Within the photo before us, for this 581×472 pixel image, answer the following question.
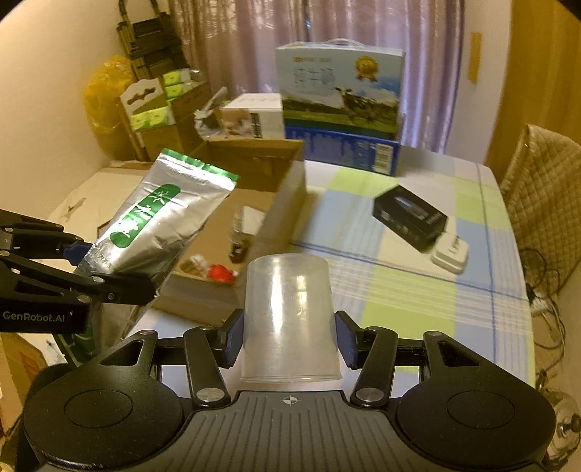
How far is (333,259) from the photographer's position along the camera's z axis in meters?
0.451

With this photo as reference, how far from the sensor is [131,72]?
116.8cm

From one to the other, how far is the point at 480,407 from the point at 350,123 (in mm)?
602

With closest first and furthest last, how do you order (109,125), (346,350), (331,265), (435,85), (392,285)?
(346,350) < (392,285) < (331,265) < (435,85) < (109,125)

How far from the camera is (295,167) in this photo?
0.440 meters

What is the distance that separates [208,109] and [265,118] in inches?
28.80

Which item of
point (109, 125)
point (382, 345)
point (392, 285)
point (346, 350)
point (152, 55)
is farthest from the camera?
point (152, 55)

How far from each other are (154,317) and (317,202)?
14.97 inches

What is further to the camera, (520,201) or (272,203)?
(520,201)

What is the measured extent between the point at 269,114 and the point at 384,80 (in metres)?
0.292

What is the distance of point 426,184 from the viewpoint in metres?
0.569

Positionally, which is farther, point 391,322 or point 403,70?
point 403,70

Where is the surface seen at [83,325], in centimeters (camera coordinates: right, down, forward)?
(-10.1, 3.7, 10.2)

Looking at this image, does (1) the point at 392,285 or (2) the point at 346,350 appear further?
(1) the point at 392,285

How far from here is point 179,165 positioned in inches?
7.66

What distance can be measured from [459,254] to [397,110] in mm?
315

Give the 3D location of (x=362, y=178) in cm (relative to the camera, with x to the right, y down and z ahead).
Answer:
(16.9, -16.9, 59.7)

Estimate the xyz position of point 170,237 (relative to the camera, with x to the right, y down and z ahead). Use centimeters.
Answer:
(-7.7, -0.9, 16.5)

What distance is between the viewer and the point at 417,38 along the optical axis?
957mm

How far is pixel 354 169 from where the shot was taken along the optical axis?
623mm

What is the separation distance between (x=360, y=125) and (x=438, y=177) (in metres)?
0.236

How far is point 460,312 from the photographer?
1.166 ft

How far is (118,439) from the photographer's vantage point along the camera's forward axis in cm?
3.6
